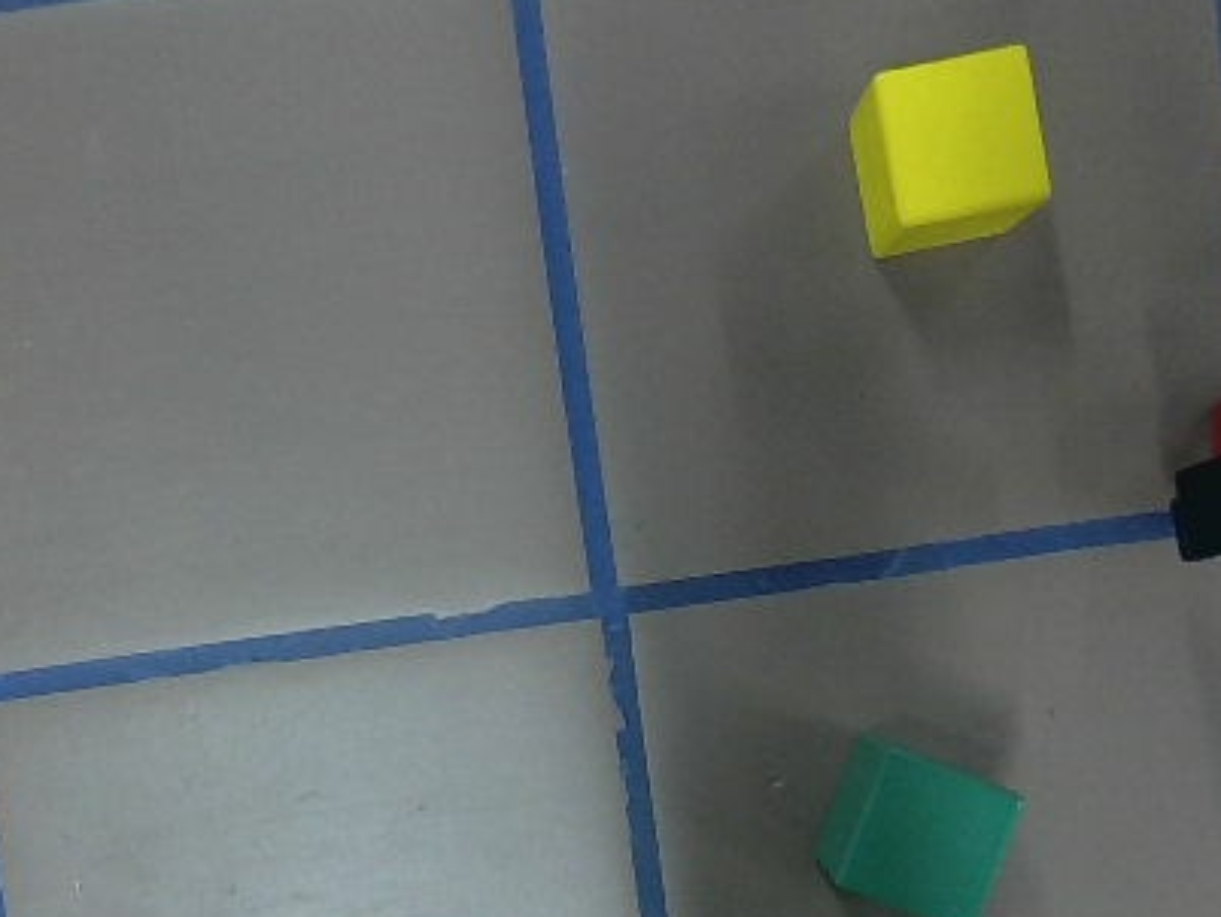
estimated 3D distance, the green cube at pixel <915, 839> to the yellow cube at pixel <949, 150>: 220 mm.
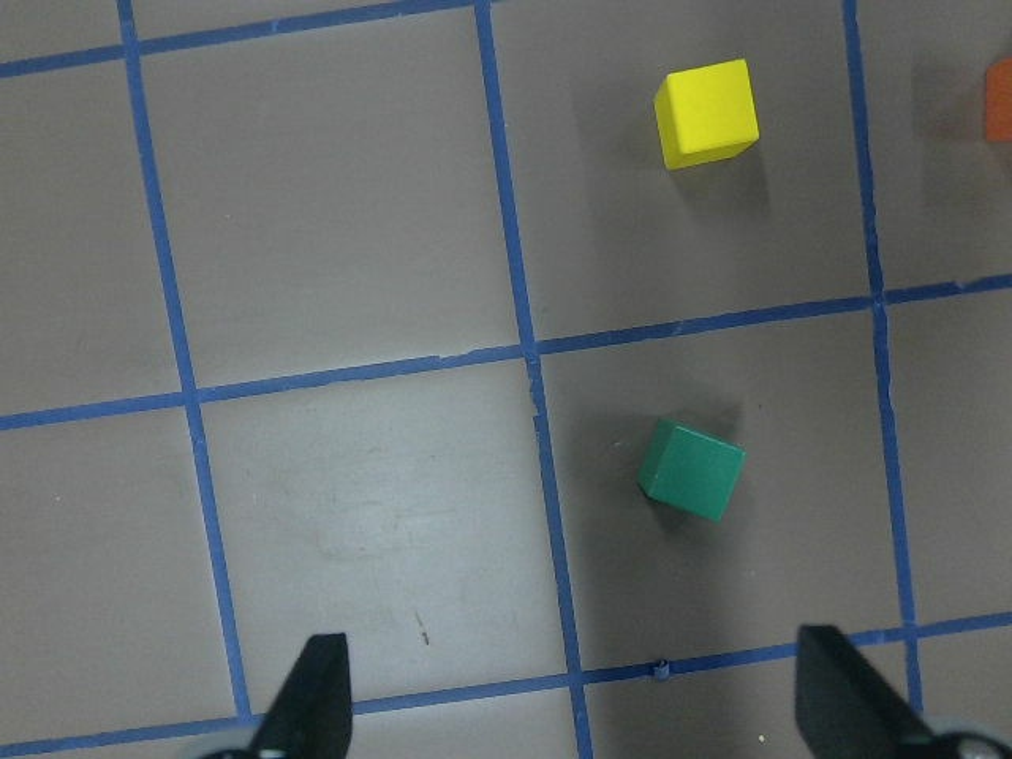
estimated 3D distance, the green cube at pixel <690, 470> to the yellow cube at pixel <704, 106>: 223 mm.
